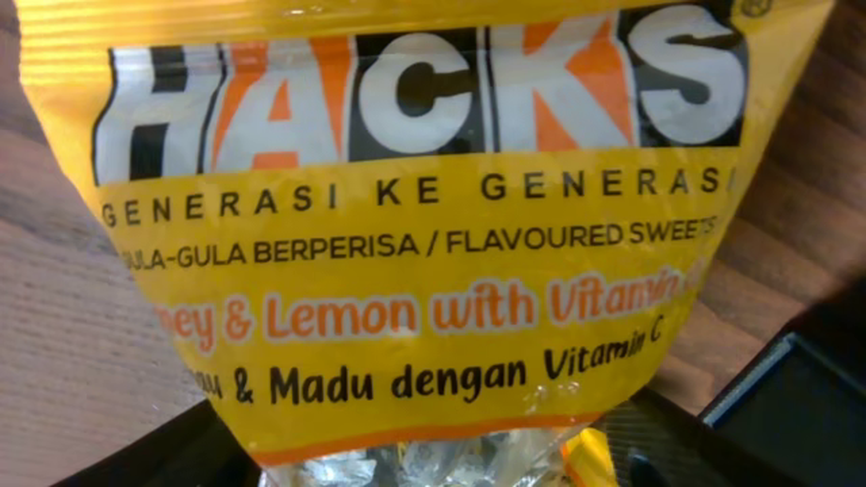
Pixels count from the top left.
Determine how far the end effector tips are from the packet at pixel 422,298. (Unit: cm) The gap is 4.6 centimeters.
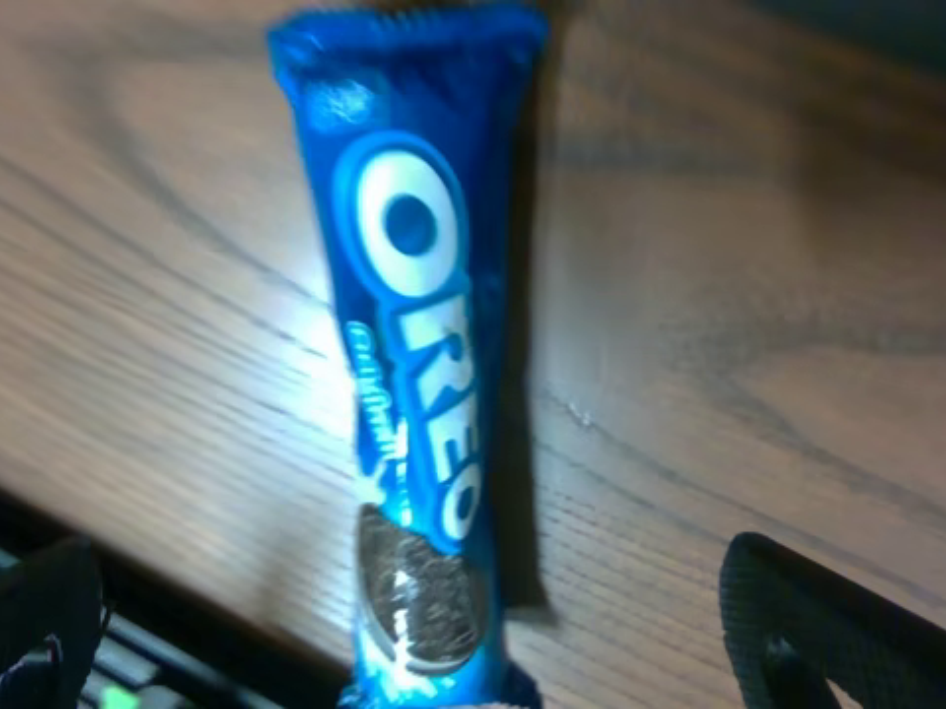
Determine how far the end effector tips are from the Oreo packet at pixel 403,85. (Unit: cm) The gap is 9.3 centimeters.
